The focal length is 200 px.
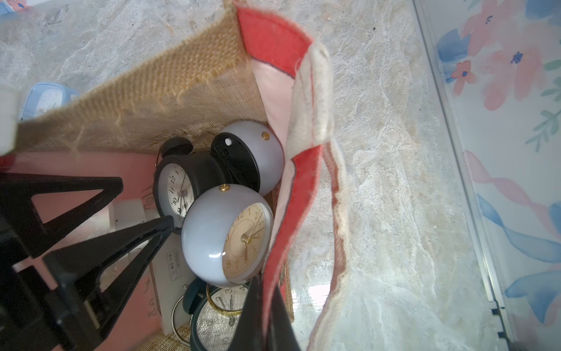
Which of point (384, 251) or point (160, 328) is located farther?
point (384, 251)

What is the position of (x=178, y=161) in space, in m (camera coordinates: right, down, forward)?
(-0.095, -0.013, 0.202)

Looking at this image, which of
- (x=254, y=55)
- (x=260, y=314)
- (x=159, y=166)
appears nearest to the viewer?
(x=260, y=314)

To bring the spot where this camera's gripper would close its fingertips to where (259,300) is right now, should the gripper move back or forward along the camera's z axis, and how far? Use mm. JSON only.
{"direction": "back", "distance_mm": 19}

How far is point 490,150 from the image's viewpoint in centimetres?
29.7

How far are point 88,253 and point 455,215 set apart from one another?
16.88 inches

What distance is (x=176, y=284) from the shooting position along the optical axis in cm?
23.9

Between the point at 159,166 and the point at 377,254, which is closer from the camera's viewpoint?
the point at 159,166

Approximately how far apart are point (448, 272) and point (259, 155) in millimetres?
327

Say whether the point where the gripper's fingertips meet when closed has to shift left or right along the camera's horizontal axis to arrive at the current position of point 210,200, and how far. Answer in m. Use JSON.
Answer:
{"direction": "left", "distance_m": 0.054}

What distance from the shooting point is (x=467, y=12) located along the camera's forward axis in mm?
287

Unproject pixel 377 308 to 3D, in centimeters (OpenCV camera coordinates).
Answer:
(15.8, 18.4, 29.3)

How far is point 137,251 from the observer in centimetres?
16.4

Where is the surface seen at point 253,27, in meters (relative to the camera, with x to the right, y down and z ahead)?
(-0.007, -0.058, 0.082)

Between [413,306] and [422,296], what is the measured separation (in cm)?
2.0

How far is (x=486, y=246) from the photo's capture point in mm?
309

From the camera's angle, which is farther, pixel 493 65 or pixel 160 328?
pixel 493 65

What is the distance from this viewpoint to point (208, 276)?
0.16 metres

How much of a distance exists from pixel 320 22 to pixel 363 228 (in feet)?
1.10

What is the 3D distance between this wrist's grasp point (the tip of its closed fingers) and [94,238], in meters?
0.11

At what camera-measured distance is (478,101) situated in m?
0.30

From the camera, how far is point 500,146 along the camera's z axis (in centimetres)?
28.4

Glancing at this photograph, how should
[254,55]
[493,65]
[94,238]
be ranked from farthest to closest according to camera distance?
[493,65] → [94,238] → [254,55]

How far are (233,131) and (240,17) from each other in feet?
0.43

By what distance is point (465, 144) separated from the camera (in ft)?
1.08

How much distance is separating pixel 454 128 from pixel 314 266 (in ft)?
1.06

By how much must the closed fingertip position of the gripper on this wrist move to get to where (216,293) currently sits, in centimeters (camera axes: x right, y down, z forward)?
(-6.0, 6.8, 11.7)
